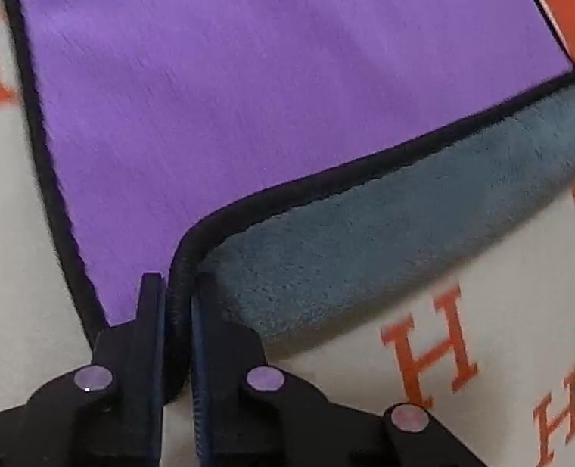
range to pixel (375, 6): 19 centimetres
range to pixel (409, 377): 19 centimetres
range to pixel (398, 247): 17 centimetres
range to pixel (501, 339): 21 centimetres
